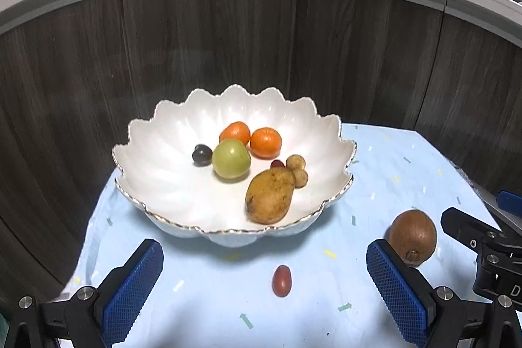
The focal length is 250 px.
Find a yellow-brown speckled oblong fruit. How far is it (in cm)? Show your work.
Pixel: (268, 195)
Edges: (247, 190), (291, 200)
Span in the image = sqrt((291 - 247)^2 + (200 - 190)^2) = 45 px
Real span ≈ 4.7 cm
Distance = focal length * real span / span in the image = 250 * 4.7 / 45 = 26.1 cm
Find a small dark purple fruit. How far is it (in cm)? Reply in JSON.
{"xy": [202, 153], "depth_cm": 31.8}
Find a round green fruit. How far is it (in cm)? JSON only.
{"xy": [230, 160], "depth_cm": 28.7}
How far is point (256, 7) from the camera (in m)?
0.493
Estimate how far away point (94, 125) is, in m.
0.389
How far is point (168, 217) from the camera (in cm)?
23.7
